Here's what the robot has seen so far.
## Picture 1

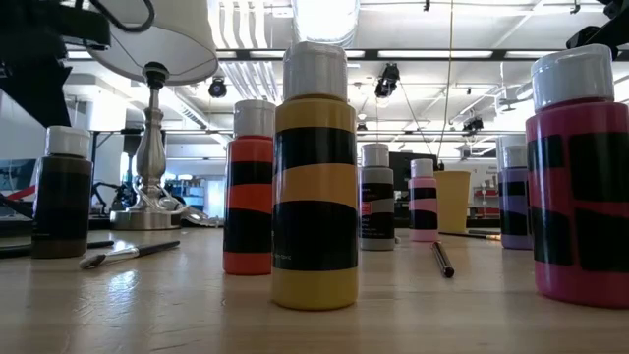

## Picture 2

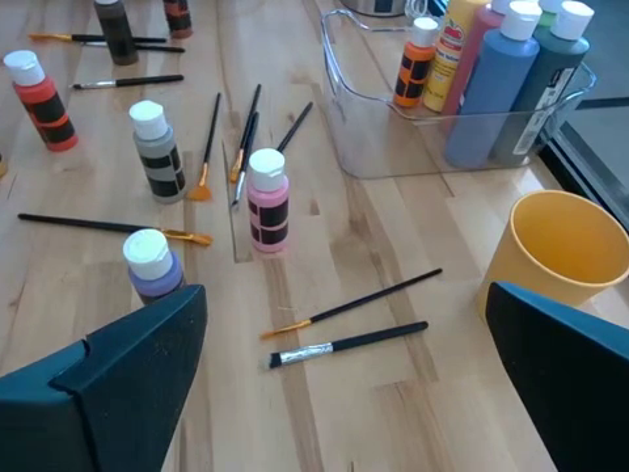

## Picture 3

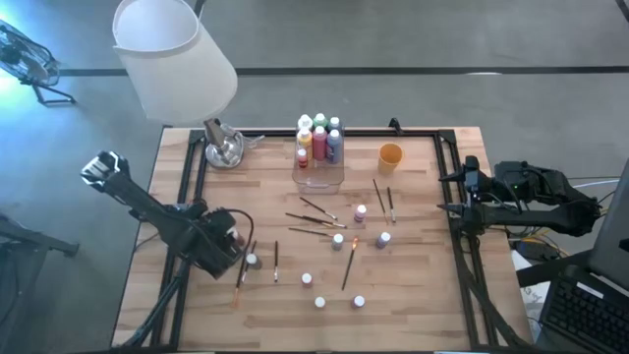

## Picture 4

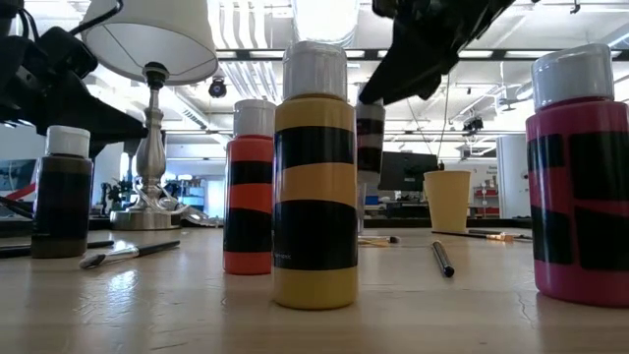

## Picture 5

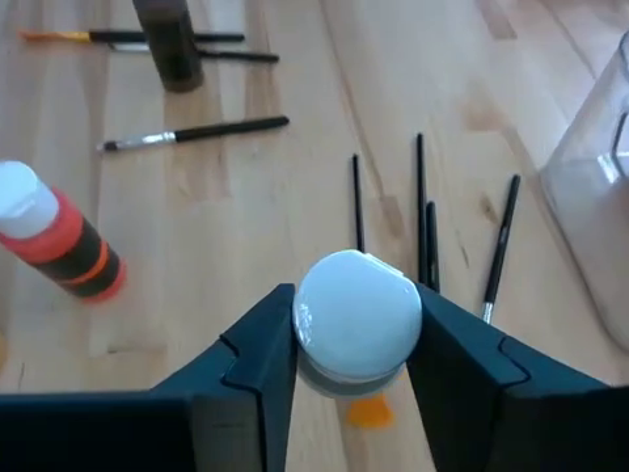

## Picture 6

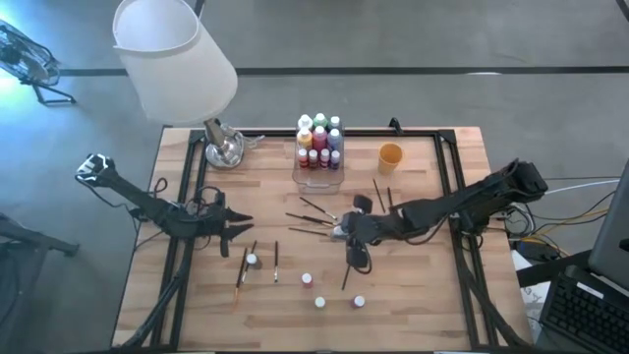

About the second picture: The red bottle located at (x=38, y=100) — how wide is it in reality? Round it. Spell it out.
Three centimetres
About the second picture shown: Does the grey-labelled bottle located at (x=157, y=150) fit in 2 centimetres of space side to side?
No
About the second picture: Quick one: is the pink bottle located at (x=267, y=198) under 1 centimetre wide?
No
